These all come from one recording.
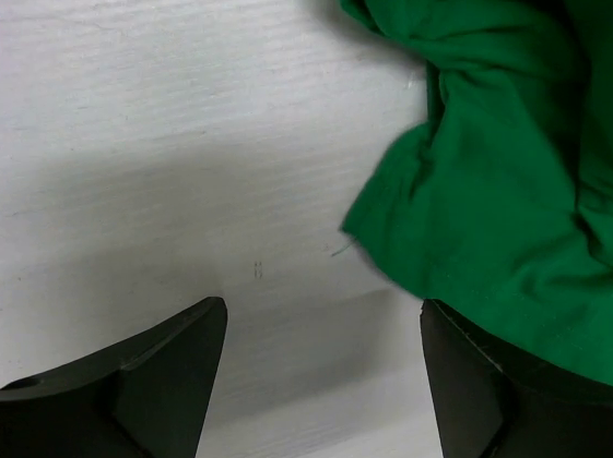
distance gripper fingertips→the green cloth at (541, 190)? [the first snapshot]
The straight-line distance between the gripper tips and the green cloth at (541, 190) is 96 millimetres.
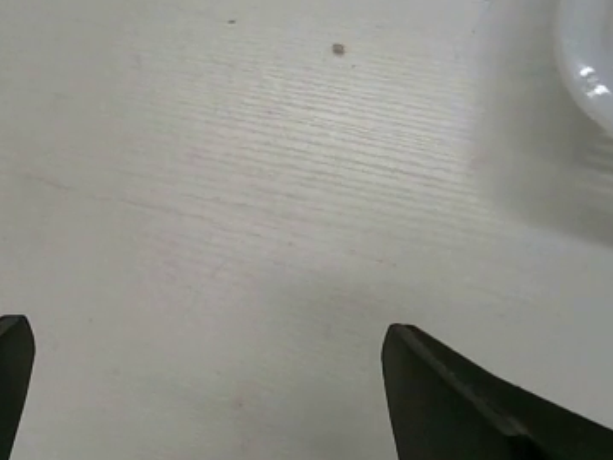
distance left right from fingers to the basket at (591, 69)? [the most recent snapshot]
The side-to-side move that centers the gripper on the basket at (591, 69) is 120 millimetres to the right.
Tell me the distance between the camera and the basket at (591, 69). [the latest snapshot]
The distance between the lens and the basket at (591, 69) is 211 millimetres.
